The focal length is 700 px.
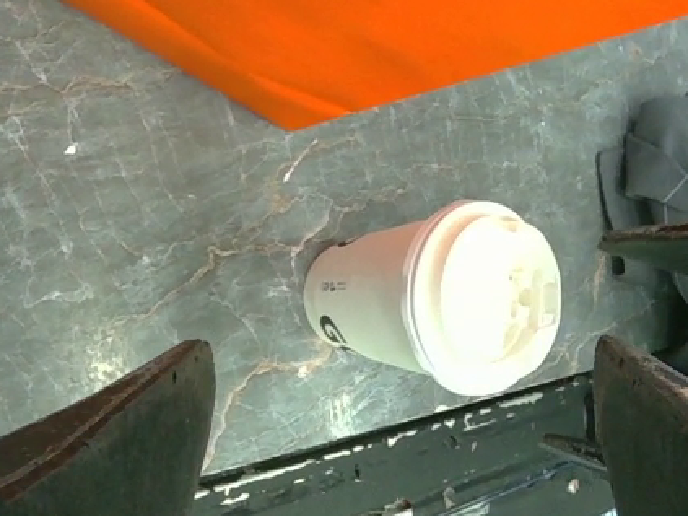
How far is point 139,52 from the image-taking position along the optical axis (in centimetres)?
34.4

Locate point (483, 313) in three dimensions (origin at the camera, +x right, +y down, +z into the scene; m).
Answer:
(0.063, 0.025, 0.309)

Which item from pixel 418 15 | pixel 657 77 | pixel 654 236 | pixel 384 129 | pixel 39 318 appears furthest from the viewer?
pixel 657 77

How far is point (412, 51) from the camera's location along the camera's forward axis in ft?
0.857

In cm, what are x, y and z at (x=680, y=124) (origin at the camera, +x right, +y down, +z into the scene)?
(27.6, -11.0, 55.3)

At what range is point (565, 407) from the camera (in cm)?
52.4

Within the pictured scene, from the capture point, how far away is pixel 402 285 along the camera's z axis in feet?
0.985

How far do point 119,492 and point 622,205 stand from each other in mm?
535

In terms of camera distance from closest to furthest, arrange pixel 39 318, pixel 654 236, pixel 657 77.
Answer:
pixel 654 236 < pixel 39 318 < pixel 657 77

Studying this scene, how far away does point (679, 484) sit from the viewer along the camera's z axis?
0.097m

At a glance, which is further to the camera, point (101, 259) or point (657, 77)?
point (657, 77)

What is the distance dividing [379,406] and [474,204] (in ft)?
0.525

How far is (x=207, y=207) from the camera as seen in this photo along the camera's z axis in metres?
0.362

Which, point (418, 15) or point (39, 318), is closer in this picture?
point (418, 15)

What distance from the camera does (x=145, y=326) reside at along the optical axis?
0.342m

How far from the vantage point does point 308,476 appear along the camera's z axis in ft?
1.280

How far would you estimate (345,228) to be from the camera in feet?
1.347

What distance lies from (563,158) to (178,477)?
0.465 meters

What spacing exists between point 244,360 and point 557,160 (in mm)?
295

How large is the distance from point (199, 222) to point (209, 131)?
0.047m

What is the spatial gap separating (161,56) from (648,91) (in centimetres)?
44.6

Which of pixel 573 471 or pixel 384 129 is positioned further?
pixel 573 471

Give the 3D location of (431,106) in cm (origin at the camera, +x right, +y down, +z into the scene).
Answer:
(5.8, -9.8, 45.3)
